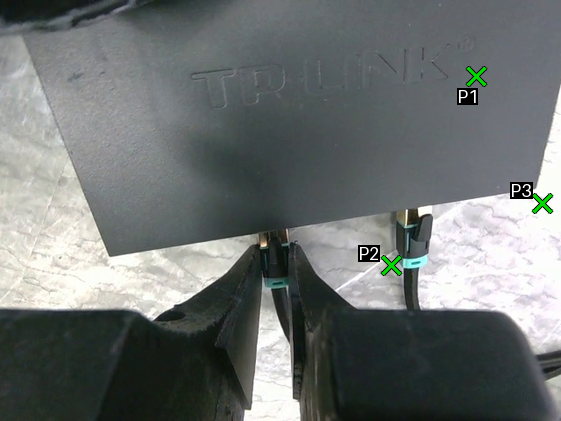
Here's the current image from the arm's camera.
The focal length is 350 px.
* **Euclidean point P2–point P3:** 78 millimeters
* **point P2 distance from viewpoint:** 168 millimeters
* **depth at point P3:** 164 millimeters
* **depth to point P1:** 108 millimeters
